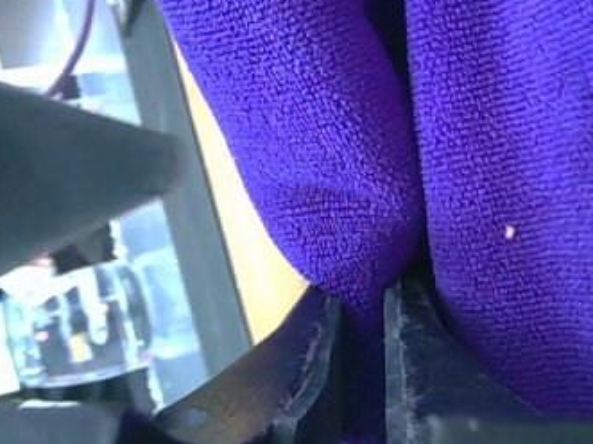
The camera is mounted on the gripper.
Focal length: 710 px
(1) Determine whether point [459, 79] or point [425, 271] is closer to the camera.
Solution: point [459, 79]
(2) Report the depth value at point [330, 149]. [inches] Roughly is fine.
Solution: 5 inches
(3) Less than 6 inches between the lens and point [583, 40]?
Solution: yes
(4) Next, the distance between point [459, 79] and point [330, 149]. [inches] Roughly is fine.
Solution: 1 inch
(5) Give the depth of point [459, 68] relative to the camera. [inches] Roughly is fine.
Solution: 4 inches
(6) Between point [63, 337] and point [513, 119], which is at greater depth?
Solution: point [63, 337]
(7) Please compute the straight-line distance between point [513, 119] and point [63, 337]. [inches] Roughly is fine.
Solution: 23 inches
